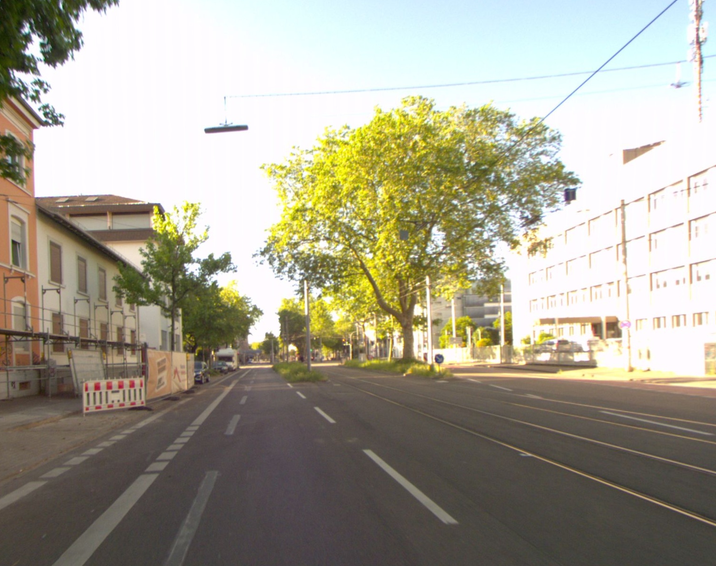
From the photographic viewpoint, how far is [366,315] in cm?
5552

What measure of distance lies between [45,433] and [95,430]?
1.15 meters

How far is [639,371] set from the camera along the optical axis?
92.9 ft

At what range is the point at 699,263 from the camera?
186 feet

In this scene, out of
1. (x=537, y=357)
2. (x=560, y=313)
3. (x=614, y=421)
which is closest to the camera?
(x=614, y=421)

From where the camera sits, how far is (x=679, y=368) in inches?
1002

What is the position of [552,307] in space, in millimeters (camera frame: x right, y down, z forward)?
(29626, 4719, 78314)

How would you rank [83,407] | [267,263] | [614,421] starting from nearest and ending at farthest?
1. [614,421]
2. [83,407]
3. [267,263]

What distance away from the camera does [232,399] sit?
1608 centimetres

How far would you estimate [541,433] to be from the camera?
9.13 m

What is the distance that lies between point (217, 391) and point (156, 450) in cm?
1382

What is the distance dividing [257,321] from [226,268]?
36967 millimetres

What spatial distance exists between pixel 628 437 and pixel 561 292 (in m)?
72.4

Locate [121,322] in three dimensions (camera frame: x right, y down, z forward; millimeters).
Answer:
(-15469, 2297, 25503)

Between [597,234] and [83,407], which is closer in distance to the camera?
[83,407]

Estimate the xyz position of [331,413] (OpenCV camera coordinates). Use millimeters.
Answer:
(-798, 3613, 11689)

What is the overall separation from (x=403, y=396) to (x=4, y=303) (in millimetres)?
15071

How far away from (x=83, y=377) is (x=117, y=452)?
10.2m

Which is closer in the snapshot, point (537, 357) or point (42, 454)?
point (42, 454)

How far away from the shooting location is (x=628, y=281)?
211ft

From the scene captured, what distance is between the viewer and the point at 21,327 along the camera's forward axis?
47.5 ft

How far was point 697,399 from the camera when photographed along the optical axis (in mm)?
15181

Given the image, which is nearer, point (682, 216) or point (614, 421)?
point (614, 421)
